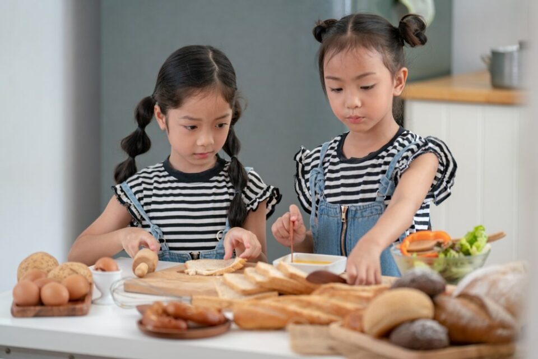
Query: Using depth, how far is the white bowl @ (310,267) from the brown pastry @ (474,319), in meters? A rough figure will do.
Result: 0.4
